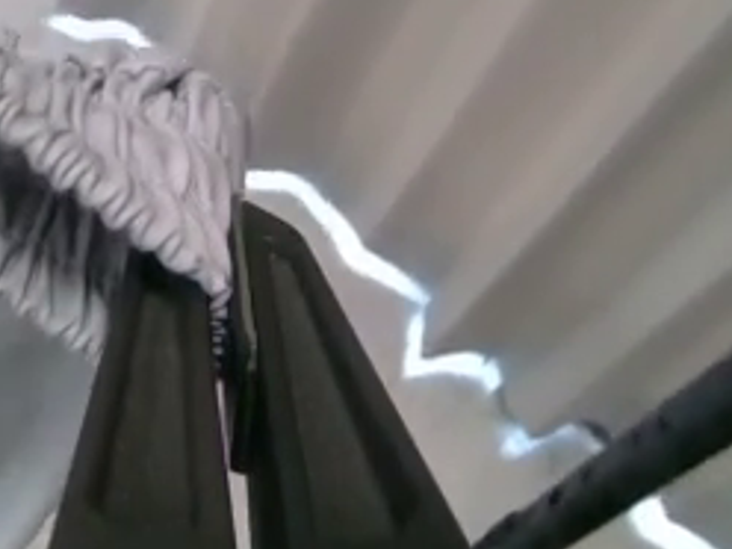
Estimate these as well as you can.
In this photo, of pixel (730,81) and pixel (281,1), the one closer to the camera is pixel (730,81).
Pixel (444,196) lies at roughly 1.4 m from the camera.
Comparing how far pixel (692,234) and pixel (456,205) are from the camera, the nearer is pixel (692,234).
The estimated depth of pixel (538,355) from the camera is 1.4 m.
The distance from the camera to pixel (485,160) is 1.4 m.
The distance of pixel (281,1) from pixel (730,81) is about 0.6 m.
